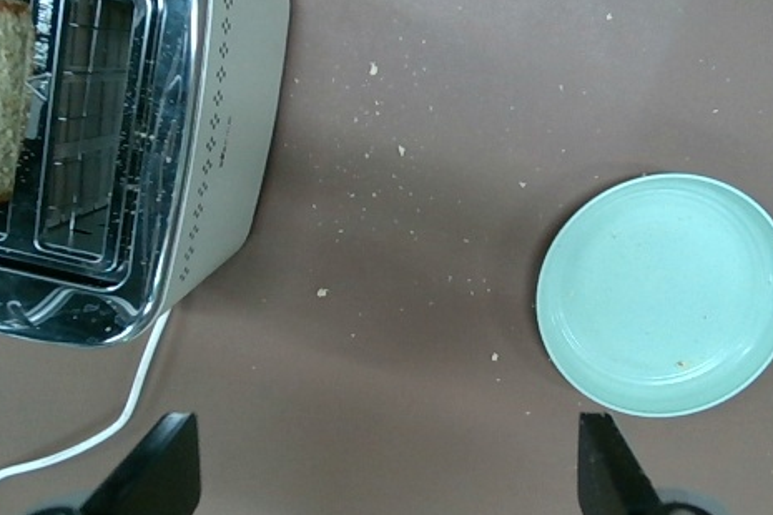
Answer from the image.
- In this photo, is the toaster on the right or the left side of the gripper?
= left
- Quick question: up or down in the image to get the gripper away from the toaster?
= down
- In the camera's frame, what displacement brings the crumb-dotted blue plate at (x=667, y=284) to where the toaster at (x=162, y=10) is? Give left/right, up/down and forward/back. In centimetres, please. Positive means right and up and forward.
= [-32.1, 16.6, -20.2]
